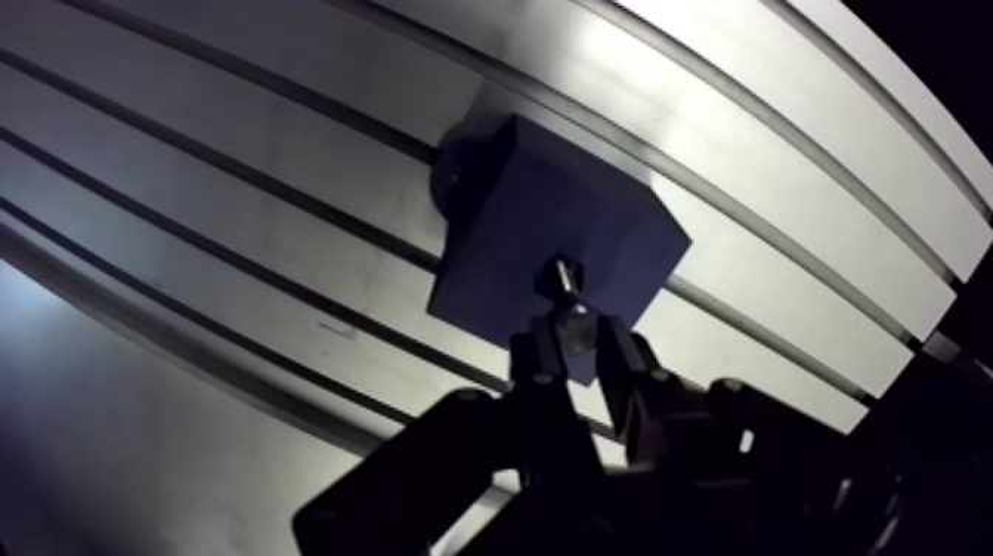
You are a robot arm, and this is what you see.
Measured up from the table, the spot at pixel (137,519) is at 18 mm.
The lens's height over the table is 259 mm.
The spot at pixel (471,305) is 71 mm above the table.
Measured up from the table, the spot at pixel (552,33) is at 0 mm.
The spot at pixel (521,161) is 70 mm above the table.
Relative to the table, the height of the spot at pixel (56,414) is 16 mm.
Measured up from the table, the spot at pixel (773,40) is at 0 mm.
